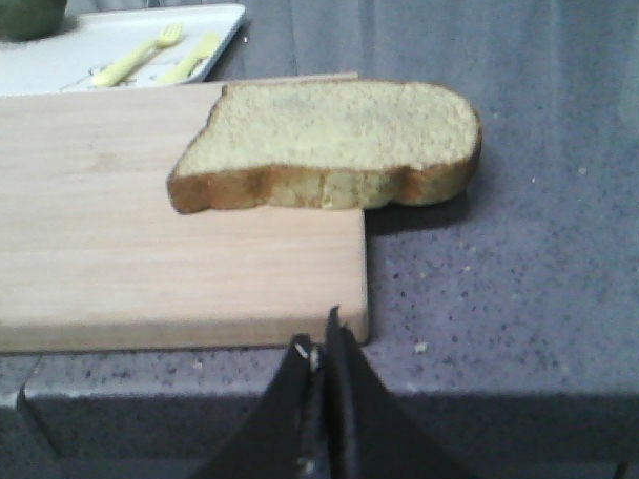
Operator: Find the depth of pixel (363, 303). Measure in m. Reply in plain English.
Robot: I'd estimate 0.184m.
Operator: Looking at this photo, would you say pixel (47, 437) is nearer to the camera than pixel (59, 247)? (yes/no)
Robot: yes
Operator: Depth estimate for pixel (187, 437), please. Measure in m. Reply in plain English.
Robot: Depth: 0.189m.
